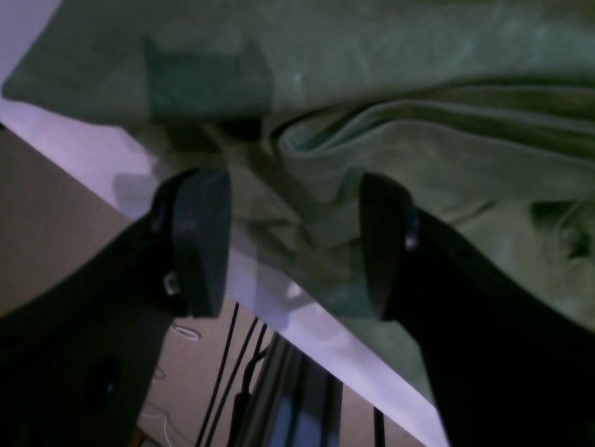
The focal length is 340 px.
Q1. Which is further off, the spot at pixel (x=110, y=94) or the spot at pixel (x=44, y=218)?
A1. the spot at pixel (x=44, y=218)

Q2. What distance is the spot at pixel (x=162, y=85) from the camera at? I need it in m.
A2. 0.111 meters

Q3. Relative to the camera, is the spot at pixel (x=325, y=314) farther off than the spot at pixel (x=263, y=177)?
A3. yes

